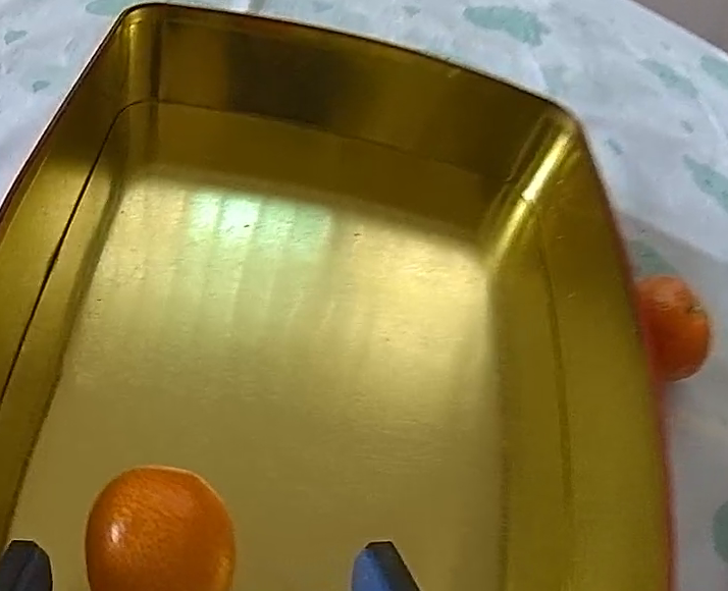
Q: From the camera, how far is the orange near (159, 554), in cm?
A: 11.5 cm
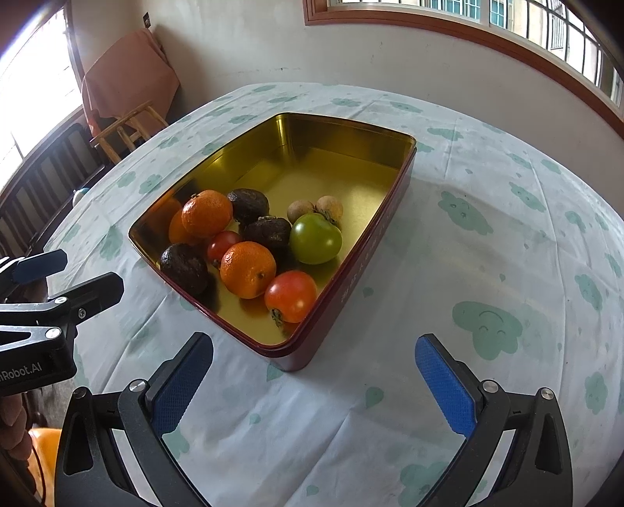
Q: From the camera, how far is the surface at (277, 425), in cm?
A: 11.9 cm
